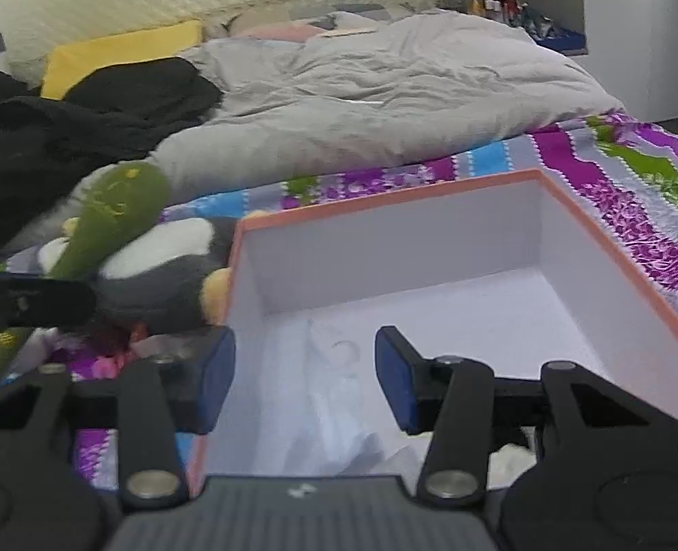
Operator: Along the optical axis, what's the offset from the point at <133, 335> to the point at <44, 18>?
A. 1166 mm B. 2251 mm
Robot: A
Operator: Using depth, how far is the point at <596, 322> from the point at <262, 312>?
A. 331 mm B. 1002 mm C. 693 mm D. 479 mm
Robot: A
Operator: What is the distance between the camera and the point at <262, 312>?
A. 267 mm B. 377 mm C. 532 mm
Robot: C
Operator: What is the depth separation between the point at <596, 322> and the point at <250, 20>, the farther of the two?
A. 1335 mm B. 876 mm C. 3100 mm D. 2034 mm
Robot: A
Operator: depth of the point at <47, 297>
A. 162 mm B. 108 mm C. 48 mm D. 72 mm
Robot: A
Operator: What is the Euclidean distance between the point at <44, 18> and the point at <47, 297>?
A. 17627 mm B. 8674 mm C. 4269 mm D. 2101 mm
Robot: D
Operator: Find the real distance, not the image one, between the point at <53, 379> and the point at <133, 335>.
A. 409 mm B. 739 mm C. 226 mm D. 125 mm
Robot: A
Operator: What is the depth value of the point at <53, 379>?
A. 169 mm B. 118 mm C. 82 mm D. 57 mm
Robot: C
